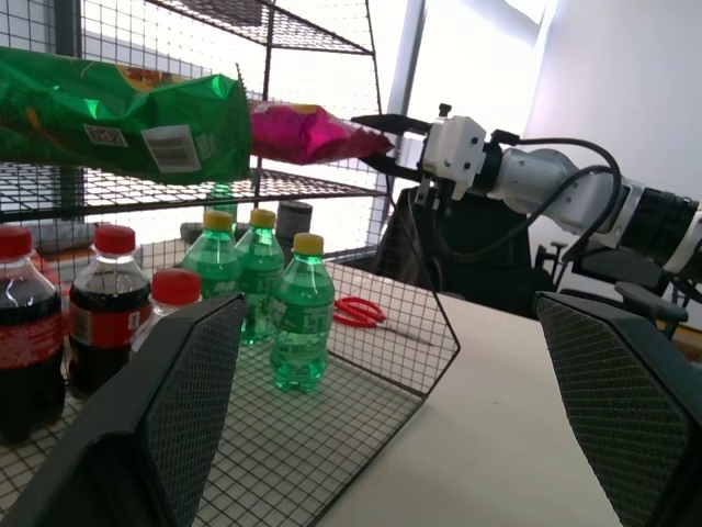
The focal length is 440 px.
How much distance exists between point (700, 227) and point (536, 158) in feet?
0.46

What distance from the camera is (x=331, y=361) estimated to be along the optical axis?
505mm

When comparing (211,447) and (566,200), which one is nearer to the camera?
(211,447)

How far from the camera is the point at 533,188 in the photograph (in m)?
0.38

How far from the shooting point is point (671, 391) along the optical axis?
0.06 metres

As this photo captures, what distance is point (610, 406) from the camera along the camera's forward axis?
0.07 metres

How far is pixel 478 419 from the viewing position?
0.44 m

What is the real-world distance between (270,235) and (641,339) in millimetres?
438

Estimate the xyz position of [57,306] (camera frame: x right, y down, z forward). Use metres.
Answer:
(-0.209, 0.030, 0.305)

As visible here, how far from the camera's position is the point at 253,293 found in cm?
47.7

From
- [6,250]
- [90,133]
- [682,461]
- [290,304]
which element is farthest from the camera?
[290,304]

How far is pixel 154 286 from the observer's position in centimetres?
26.3

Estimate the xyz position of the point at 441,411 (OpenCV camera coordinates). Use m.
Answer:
(0.094, 0.152, 0.447)

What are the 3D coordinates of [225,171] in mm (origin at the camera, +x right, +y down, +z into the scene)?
(-72, -54, 248)

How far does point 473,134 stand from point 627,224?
0.523 ft

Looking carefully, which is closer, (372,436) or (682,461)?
(682,461)

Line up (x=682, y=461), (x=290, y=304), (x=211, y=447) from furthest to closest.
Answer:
(x=290, y=304)
(x=211, y=447)
(x=682, y=461)

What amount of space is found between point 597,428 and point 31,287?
1.112 ft

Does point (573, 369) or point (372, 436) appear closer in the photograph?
point (573, 369)

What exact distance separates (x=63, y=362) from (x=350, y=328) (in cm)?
34.5

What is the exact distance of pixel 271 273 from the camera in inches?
18.79

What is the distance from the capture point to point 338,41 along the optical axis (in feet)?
1.39

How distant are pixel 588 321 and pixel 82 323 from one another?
13.69 inches
